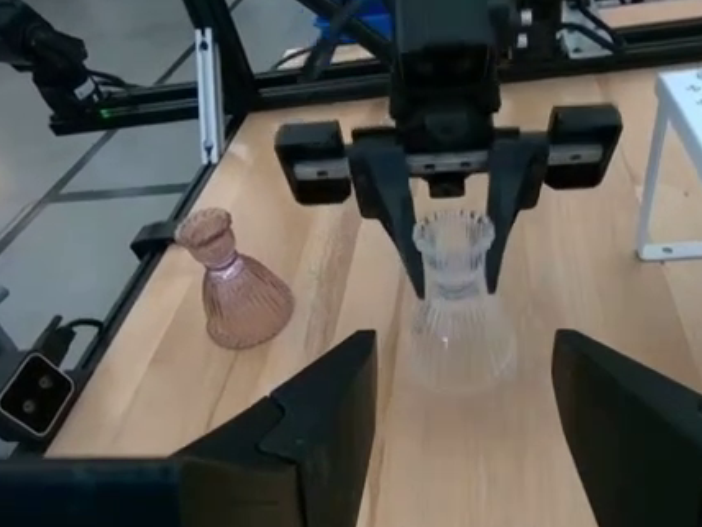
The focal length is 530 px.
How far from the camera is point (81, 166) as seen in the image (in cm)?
245.7

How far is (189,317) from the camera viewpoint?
435 mm

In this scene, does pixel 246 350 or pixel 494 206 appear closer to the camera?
pixel 494 206

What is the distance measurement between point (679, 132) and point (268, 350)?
29.6cm

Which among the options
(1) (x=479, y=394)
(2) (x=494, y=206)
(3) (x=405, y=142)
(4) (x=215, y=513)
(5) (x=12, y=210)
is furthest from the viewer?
(5) (x=12, y=210)

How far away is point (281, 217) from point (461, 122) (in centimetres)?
26.2

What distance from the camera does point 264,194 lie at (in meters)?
0.538

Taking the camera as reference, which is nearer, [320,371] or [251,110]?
[320,371]

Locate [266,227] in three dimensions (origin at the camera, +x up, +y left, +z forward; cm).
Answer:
(3.3, 7.6, 49.8)

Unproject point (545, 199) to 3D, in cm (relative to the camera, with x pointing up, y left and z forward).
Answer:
(5.4, -16.5, 43.3)

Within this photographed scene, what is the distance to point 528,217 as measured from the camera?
42.2 centimetres

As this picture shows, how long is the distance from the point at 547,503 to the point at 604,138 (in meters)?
0.192

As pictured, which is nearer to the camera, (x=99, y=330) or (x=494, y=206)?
(x=494, y=206)

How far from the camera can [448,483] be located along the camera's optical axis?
28.7 centimetres

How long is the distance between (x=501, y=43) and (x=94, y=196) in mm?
2322

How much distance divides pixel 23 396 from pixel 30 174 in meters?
2.521

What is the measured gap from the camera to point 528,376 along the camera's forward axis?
1.051 feet

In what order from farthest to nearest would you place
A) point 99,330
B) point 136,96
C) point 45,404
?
point 136,96
point 99,330
point 45,404

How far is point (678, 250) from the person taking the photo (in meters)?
0.356

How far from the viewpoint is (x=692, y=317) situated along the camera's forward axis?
1.043 feet

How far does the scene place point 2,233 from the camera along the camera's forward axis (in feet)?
7.232

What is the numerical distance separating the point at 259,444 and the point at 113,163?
2613 mm

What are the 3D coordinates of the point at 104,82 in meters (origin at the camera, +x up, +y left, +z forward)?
(0.240, 0.325, 0.740)
